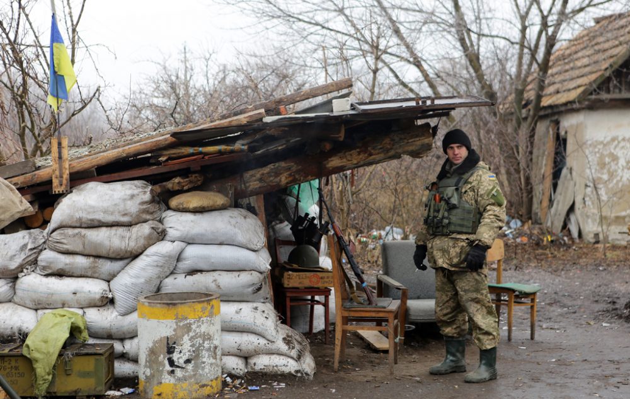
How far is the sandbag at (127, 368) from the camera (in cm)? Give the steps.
Edge pixels: (113, 368), (138, 368)
Physical span ≈ 20.4 cm
Span in pixels = 138 − 113 = 25 px
Focal length ≈ 600 px
Distance from the camera = focal length × physical span / span in pixels = 600 × 20.4 / 25 = 489.6 cm
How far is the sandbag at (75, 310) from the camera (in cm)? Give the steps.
Edge pixels: (36, 315), (83, 310)
Physical span ≈ 38.4 cm
Span in pixels = √((83 − 36)² + (315 − 310)²) = 47 px
Distance from the camera = focal length × physical span / span in pixels = 600 × 38.4 / 47 = 490.2 cm
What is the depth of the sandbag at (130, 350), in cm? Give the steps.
Edge pixels: (135, 336), (136, 361)
Physical span ≈ 20.5 cm
Span in pixels = √((136 − 135)² + (361 − 336)²) = 25 px
Distance from the camera = focal length × physical span / span in pixels = 600 × 20.5 / 25 = 492.0 cm
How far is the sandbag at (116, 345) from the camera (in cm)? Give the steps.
Edge pixels: (89, 337), (123, 354)
Physical span ≈ 31.5 cm
Span in pixels = √((123 − 89)² + (354 − 337)²) = 38 px
Distance from the camera = focal length × physical span / span in pixels = 600 × 31.5 / 38 = 497.4 cm
